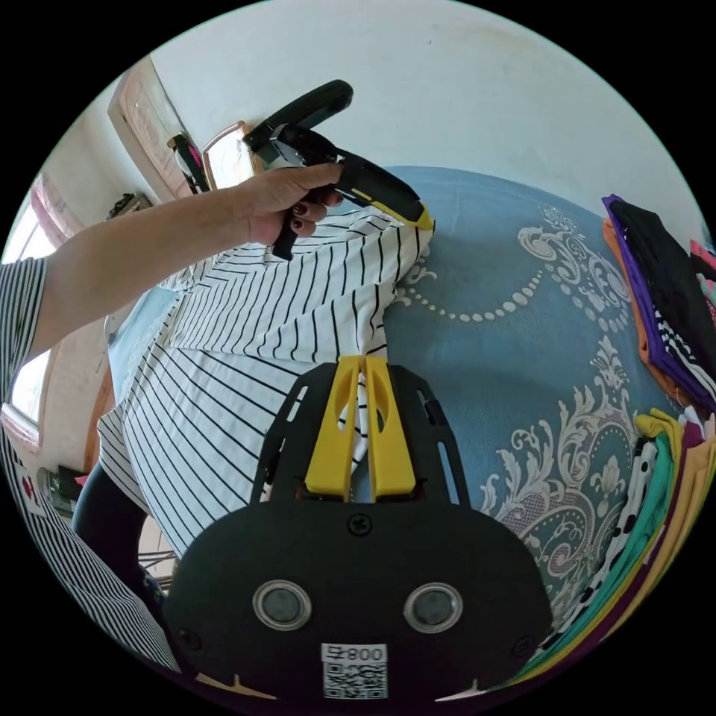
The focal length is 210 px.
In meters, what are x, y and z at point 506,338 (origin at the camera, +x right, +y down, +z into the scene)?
(0.208, -0.039, 0.257)

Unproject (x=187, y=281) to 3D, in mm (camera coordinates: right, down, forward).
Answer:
(-638, -308, 582)

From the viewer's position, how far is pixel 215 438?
290mm

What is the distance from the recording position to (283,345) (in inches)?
13.16

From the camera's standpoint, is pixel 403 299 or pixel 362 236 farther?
pixel 362 236

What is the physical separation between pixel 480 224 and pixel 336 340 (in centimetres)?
42.8

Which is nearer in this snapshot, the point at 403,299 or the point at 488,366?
the point at 488,366

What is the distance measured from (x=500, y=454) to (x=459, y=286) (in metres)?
0.26

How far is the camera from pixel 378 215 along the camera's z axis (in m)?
0.45

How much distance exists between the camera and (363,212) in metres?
0.47

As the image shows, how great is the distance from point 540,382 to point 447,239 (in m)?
0.33

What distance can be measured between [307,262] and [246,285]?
6.66 inches

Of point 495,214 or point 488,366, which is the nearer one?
point 488,366

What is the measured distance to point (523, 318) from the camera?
0.26m

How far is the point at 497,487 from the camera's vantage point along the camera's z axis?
0.602 feet

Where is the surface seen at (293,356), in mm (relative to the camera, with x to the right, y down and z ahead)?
(-105, -15, 319)

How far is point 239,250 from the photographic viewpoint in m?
0.57

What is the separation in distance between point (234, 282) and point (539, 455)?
0.70 metres

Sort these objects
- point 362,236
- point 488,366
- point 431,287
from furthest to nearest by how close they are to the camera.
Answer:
point 362,236 > point 431,287 > point 488,366

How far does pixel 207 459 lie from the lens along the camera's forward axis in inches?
10.83

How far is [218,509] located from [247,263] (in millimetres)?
584

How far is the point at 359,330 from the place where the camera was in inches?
11.84

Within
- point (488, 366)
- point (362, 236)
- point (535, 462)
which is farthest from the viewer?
point (362, 236)
